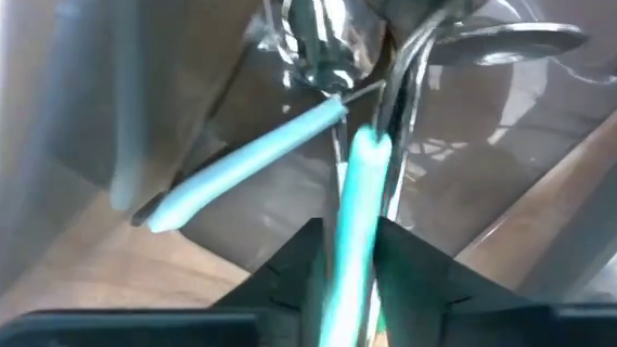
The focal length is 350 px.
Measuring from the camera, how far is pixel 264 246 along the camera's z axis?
163 mm

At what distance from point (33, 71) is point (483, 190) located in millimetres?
182

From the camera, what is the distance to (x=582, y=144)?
127mm

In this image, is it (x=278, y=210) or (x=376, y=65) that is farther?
(x=278, y=210)

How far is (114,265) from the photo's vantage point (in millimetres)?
176

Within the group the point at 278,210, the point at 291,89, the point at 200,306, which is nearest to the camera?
the point at 291,89

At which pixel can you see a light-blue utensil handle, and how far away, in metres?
(350,202), 0.097 metres

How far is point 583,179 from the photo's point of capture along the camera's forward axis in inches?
5.20

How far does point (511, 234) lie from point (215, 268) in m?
0.136

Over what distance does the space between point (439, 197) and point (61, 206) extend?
0.169m

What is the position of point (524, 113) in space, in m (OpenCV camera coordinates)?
(0.079, -0.022, 0.125)

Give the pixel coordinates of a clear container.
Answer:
[540,126]

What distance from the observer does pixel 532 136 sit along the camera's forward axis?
0.421 feet

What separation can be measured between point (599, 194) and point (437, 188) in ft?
0.201

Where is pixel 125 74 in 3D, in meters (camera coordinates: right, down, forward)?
(-0.069, -0.037, 0.134)

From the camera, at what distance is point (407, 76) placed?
98 mm

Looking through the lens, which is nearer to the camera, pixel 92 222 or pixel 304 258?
pixel 304 258

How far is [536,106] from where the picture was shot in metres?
0.123

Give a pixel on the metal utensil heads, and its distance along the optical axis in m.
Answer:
(334, 28), 0.100 m

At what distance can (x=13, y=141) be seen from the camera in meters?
0.151
